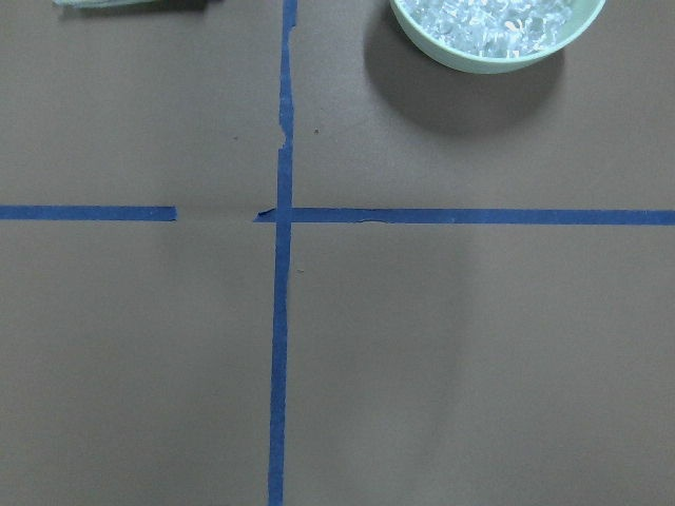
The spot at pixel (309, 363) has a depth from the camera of 31.7 centimetres.
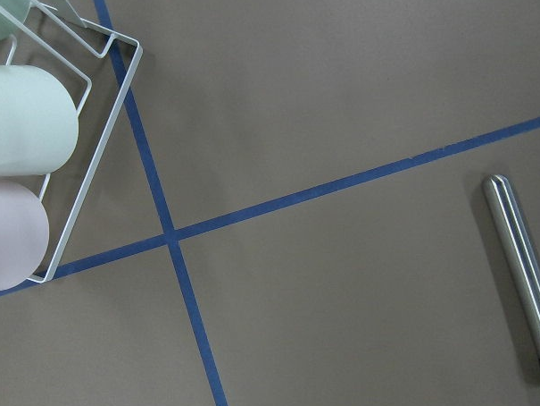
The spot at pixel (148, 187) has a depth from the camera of 37.5 centimetres.
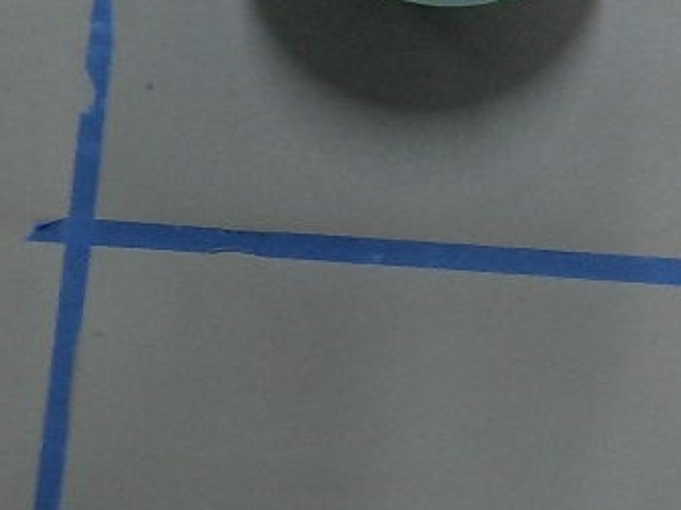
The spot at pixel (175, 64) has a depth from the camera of 35.9 centimetres.
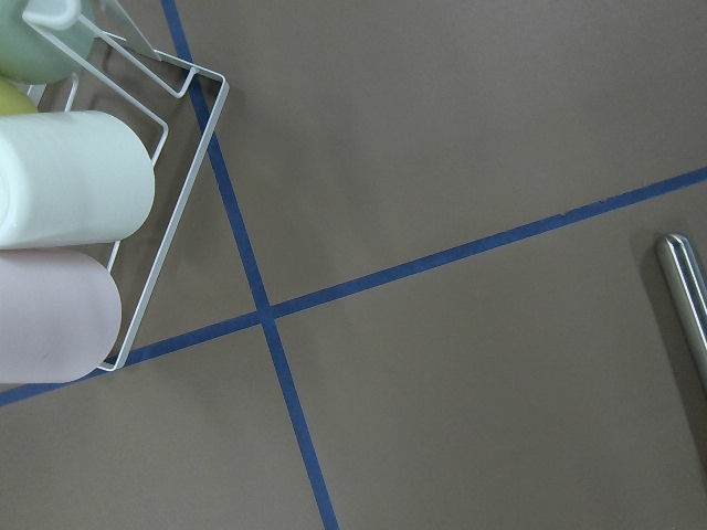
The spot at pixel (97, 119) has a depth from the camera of 28.0 centimetres.
